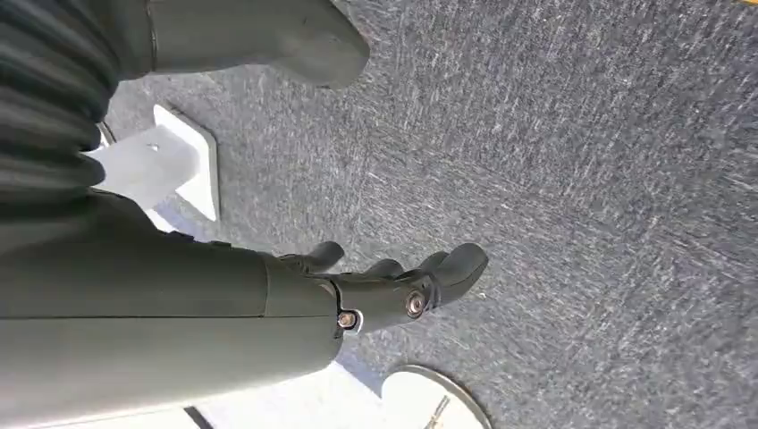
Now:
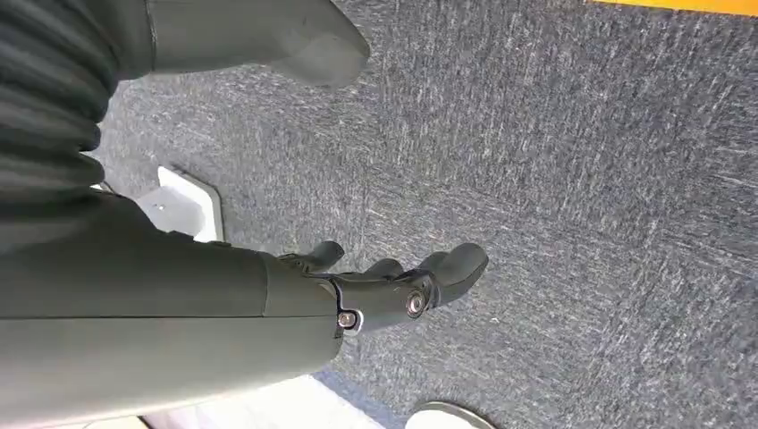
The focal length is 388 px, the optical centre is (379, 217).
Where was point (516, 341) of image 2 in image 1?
[500, 317]
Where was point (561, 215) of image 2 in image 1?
[564, 200]
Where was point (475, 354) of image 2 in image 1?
[458, 325]
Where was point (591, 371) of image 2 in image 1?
[568, 352]
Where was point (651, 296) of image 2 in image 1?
[639, 289]
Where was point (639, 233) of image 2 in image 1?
[639, 227]
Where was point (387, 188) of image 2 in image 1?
[390, 152]
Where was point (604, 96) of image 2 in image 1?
[628, 82]
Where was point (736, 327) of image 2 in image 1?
[716, 327]
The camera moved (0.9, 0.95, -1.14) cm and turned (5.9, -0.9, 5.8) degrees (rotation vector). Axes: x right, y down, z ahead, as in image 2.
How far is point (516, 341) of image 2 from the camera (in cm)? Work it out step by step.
Match in image 1: (500, 317)
Lens distortion: small
Corrected for the turn = (500, 317) rotated by (-5.9, 0.9, -5.8) degrees = (523, 348)
Shift in x = 523 - 516 = 7 px, too small to triangulate
Depth ≈ 78.0 cm
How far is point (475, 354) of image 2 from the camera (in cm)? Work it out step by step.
Match in image 1: (458, 325)
Lens distortion: small
Corrected for the turn = (458, 325) rotated by (-5.9, 0.9, -5.8) degrees = (480, 361)
Shift in y = 361 - 354 = 7 px, too small to triangulate
Depth ≈ 85.5 cm
